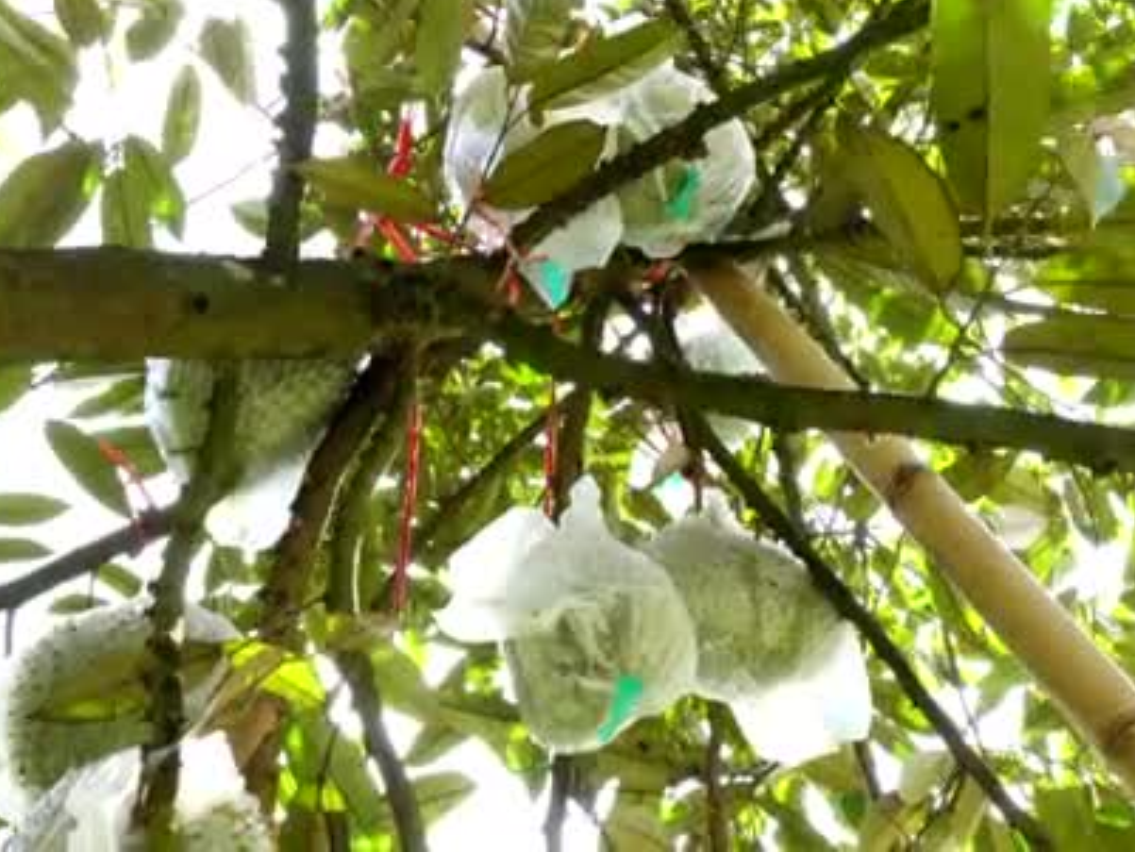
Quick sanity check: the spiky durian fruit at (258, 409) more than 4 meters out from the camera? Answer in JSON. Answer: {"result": false}
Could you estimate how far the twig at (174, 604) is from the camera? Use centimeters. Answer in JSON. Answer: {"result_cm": 196.7}
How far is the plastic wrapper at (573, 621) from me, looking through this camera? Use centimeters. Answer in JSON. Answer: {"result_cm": 219.2}
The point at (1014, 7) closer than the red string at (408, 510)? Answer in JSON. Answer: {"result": true}
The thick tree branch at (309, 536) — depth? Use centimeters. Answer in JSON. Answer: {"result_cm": 218.2}
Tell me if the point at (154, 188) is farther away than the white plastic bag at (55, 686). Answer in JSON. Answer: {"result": true}
